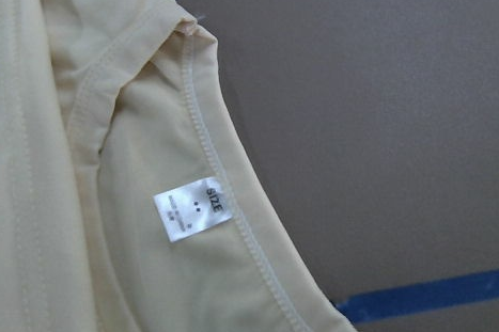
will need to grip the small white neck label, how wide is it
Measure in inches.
1.1 in.
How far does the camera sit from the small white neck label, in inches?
7.8 in.
